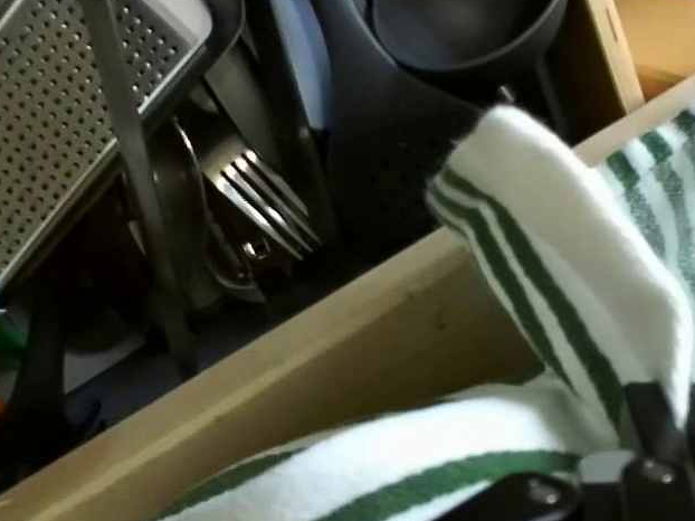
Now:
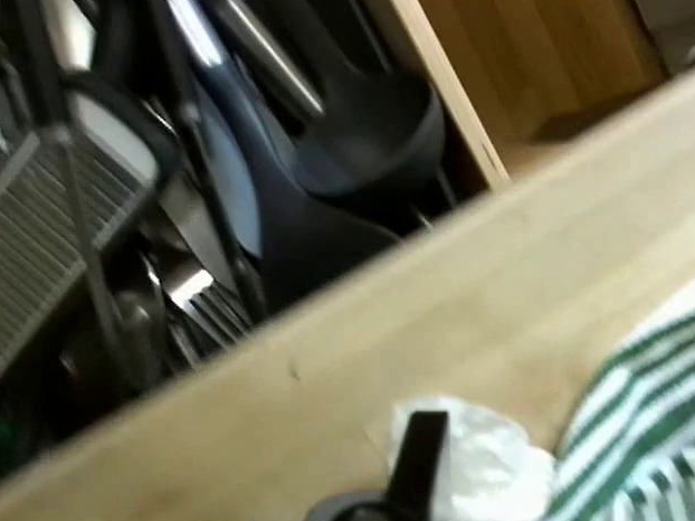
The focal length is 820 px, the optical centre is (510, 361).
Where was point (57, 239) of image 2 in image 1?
[79, 105]
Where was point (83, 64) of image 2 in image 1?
out of view
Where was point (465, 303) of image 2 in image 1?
hidden
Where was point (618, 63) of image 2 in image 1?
out of view
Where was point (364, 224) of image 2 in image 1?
[465, 107]
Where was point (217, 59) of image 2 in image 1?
out of view
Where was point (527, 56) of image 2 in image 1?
out of view
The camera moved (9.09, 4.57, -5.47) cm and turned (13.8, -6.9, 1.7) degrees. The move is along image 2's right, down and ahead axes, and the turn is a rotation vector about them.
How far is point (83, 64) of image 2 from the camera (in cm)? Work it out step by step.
Same point in image 1: out of view, so can't triangulate
Depth by eye ≈ 40.1 cm
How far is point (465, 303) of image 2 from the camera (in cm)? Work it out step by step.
Same point in image 1: hidden, so can't triangulate
Depth by eye ≈ 32.1 cm
